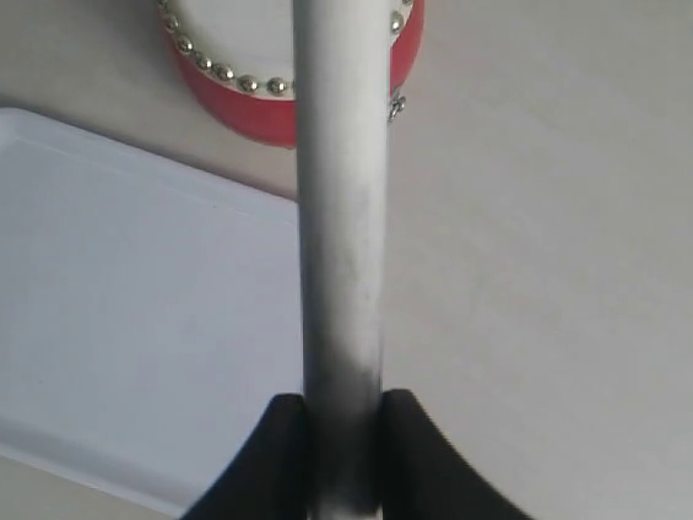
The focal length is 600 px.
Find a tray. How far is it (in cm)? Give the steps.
Position in the image: (122, 307)
Opposite edges: (56, 474), (164, 159)
Span in pixels = sqrt((164 - 56)^2 + (474 - 159)^2) = 333 px
Real span: about 19.9 cm
Distance from the camera = focal length * real span / span in pixels = 600 * 19.9 / 333 = 35.9 cm
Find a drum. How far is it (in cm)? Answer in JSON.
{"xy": [231, 43], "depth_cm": 27.4}
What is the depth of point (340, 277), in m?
0.09
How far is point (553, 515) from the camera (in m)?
0.36
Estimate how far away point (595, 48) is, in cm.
38.1
